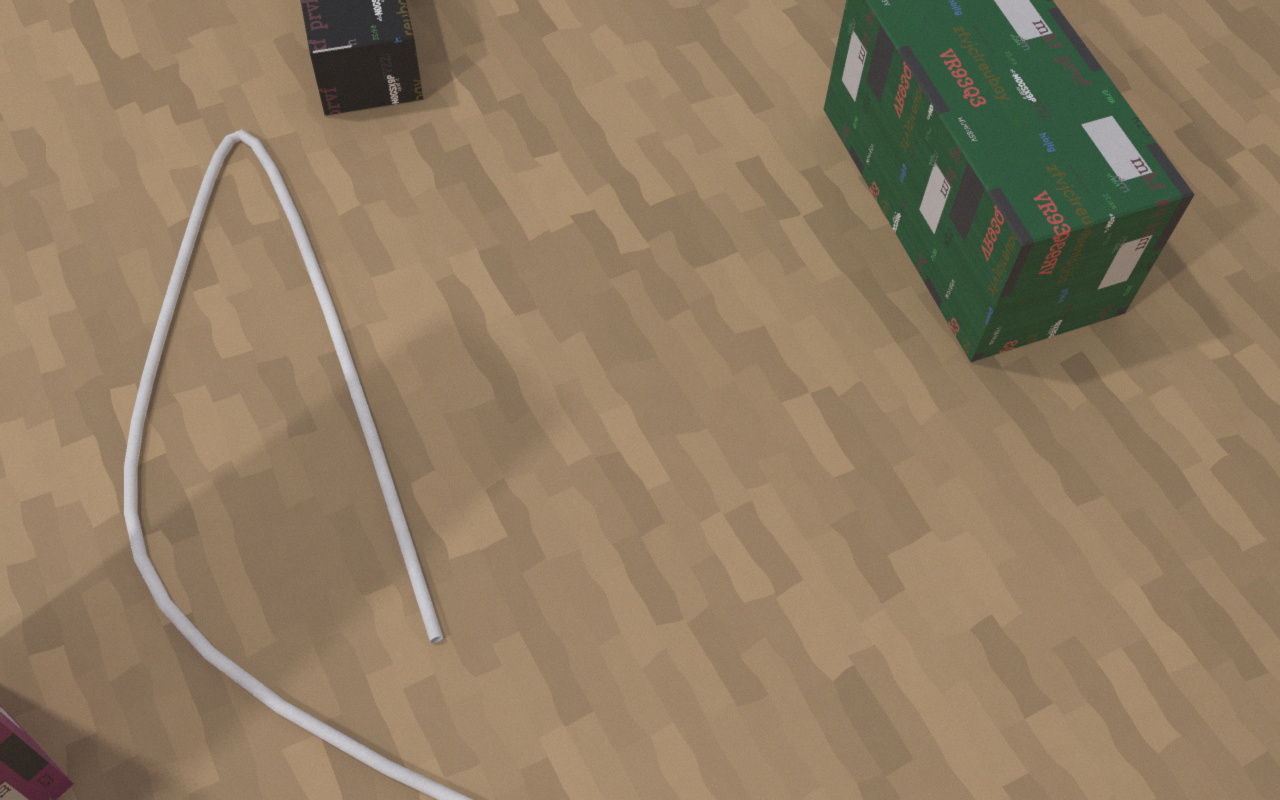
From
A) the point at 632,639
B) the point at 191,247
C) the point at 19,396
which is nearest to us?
the point at 632,639

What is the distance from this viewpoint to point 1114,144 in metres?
0.490

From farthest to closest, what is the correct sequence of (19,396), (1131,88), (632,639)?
(1131,88), (19,396), (632,639)

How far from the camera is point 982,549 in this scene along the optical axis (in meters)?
0.490

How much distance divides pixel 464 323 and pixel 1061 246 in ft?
0.729

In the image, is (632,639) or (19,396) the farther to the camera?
(19,396)

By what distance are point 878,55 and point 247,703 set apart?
32.9 centimetres

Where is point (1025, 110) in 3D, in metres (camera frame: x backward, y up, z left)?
(-0.497, 0.105, -0.139)

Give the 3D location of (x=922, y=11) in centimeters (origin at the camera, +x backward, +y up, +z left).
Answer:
(-52.2, 14.7, -10.7)

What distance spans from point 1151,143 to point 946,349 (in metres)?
0.105

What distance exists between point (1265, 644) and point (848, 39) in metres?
0.274

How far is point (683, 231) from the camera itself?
1.833 feet

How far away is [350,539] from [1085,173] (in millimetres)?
288

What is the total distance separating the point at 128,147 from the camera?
0.572 m

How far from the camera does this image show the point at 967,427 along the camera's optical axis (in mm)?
516

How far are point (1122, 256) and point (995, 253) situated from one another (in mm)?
52

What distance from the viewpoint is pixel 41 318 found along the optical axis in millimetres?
528

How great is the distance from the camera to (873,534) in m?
0.492

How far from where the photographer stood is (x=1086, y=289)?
1.682 ft

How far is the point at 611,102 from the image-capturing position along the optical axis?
0.594 meters

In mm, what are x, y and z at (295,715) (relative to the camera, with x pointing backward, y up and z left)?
(-447, -102, 112)

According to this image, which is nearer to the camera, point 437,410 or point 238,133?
point 437,410
